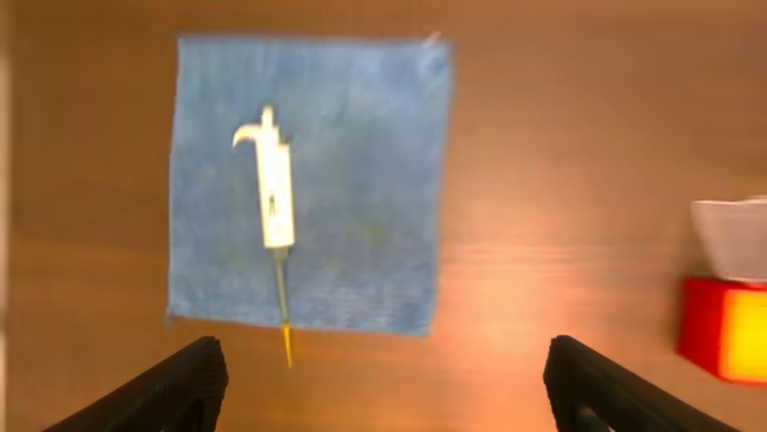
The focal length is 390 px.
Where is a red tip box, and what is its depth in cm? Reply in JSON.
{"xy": [725, 327], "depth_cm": 33.9}
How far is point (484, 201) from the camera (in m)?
0.40
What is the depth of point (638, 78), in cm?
38.8
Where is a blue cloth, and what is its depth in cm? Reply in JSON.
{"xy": [358, 180], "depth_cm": 40.5}
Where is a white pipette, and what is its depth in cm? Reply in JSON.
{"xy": [275, 191], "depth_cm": 41.1}
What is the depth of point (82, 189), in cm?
42.4
